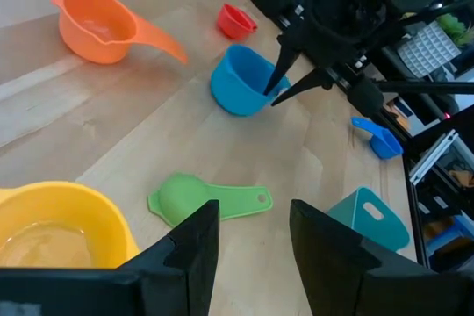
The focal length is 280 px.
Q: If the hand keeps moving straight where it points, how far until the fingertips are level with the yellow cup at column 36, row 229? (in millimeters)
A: 61 mm
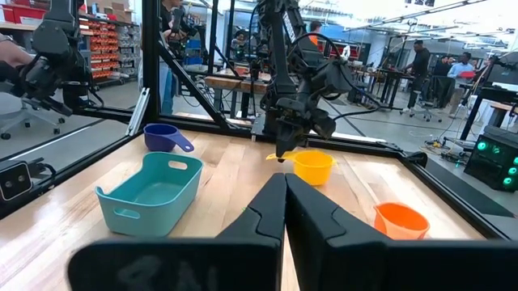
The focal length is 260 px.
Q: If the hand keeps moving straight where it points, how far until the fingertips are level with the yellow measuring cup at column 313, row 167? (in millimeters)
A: 371 mm
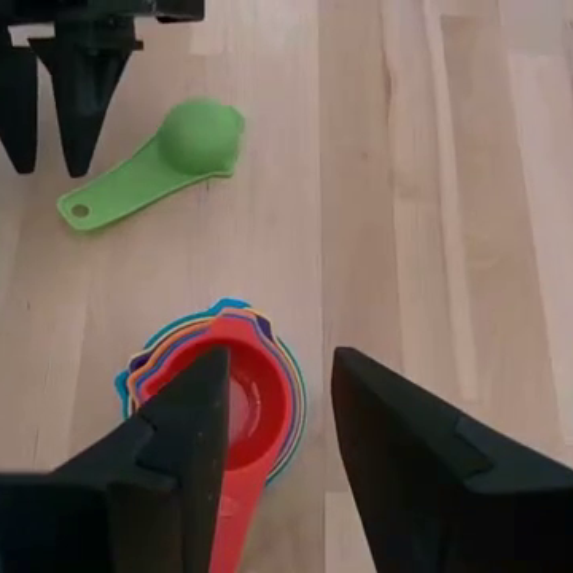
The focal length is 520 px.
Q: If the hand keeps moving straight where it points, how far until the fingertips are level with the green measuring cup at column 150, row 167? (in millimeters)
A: 240 mm
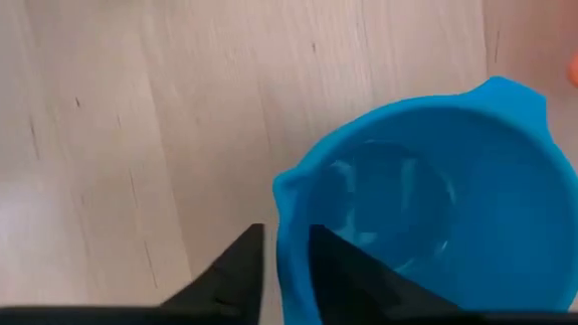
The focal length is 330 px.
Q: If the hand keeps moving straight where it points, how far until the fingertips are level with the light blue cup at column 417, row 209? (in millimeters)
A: 20 mm
